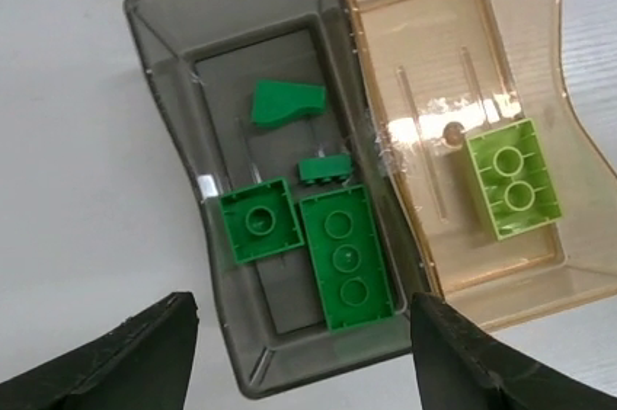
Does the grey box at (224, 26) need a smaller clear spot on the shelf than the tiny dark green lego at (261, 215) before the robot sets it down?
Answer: No.
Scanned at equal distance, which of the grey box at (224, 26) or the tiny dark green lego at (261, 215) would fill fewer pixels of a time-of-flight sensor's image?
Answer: The tiny dark green lego.
